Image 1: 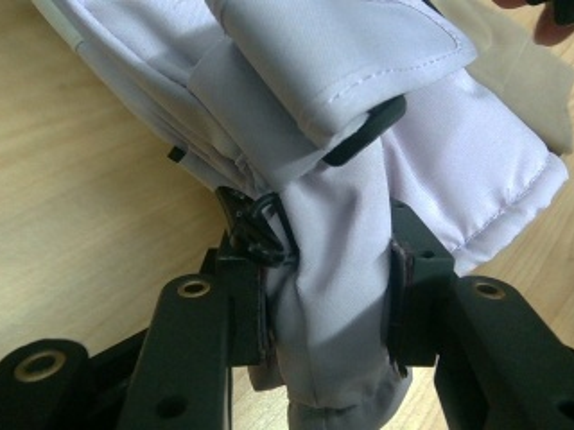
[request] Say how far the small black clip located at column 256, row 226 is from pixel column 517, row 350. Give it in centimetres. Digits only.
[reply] 5.0
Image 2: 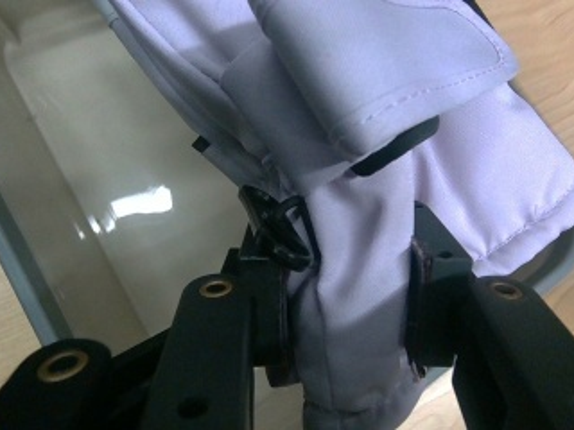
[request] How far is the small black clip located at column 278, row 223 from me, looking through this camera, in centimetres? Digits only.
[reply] 8.1
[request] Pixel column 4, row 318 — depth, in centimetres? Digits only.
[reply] 18.2
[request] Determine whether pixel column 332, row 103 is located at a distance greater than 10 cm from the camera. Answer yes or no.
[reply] no
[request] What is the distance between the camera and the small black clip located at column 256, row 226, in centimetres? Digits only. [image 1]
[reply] 8.2
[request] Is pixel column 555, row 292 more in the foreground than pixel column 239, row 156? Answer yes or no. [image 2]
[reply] no
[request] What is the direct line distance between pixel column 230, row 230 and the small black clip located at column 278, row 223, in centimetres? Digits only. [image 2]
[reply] 13.5
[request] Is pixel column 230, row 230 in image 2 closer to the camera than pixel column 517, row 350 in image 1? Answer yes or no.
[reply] no
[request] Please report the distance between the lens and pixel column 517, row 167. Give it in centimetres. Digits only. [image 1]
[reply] 13.2
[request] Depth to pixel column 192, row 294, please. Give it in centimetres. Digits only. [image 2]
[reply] 7.1
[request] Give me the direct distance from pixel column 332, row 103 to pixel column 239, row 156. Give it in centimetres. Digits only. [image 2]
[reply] 3.7
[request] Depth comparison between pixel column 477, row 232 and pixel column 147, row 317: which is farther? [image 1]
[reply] pixel column 147, row 317
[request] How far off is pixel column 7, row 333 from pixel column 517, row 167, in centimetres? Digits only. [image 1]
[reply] 18.4
